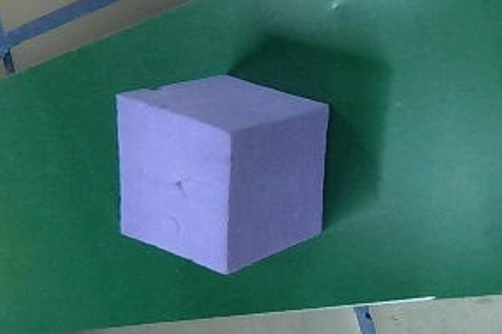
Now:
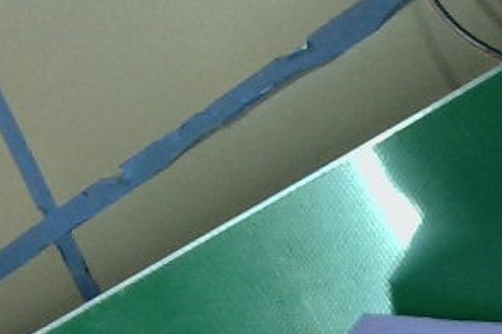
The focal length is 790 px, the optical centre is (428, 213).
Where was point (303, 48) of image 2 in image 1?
out of view
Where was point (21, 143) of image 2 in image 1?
out of view
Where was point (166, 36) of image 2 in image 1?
out of view
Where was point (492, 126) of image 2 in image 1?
out of view
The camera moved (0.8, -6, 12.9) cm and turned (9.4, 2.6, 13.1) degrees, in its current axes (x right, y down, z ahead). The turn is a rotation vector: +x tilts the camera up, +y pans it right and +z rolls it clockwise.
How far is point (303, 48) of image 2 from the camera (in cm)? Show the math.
Same point in image 1: out of view, so can't triangulate
Depth by eye ≈ 23.6 cm
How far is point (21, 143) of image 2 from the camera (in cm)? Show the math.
Same point in image 1: out of view, so can't triangulate
Depth by eye ≈ 29.3 cm
